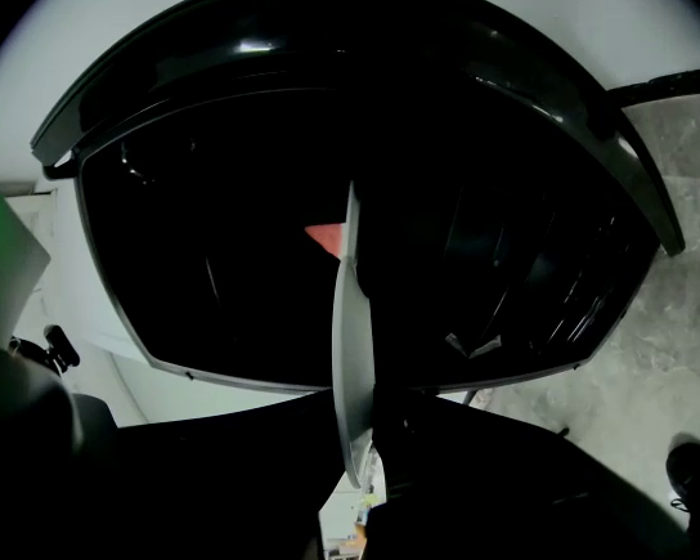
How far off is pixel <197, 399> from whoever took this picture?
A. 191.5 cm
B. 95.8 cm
B. 95.8 cm

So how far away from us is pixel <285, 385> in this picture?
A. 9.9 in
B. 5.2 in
A. 9.9 in

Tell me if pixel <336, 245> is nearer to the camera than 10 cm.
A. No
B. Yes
A. No

